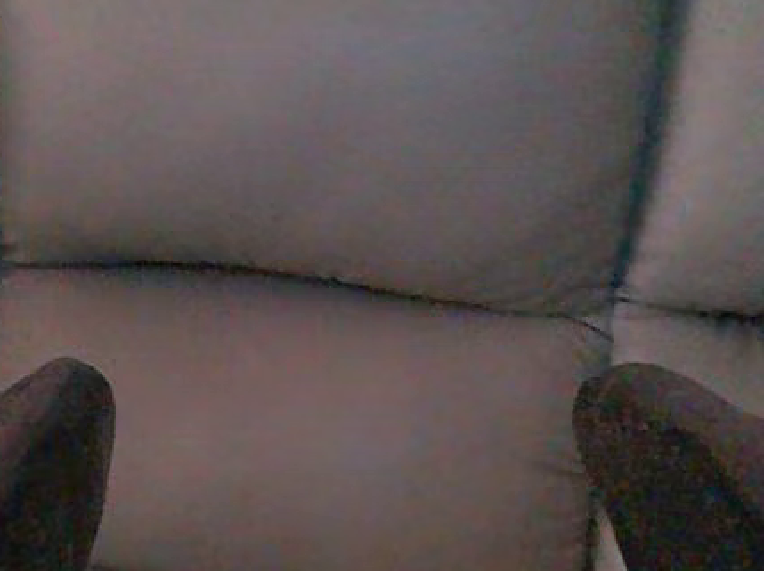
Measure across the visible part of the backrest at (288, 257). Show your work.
True size ≈ 51.5 cm
Opposite edges: (1, 232), (610, 286)
Size in the image = √((610 − 1)² + (286 − 232)²) = 611 px
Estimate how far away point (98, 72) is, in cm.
56.0
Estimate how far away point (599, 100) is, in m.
0.492
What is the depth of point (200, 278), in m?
0.607
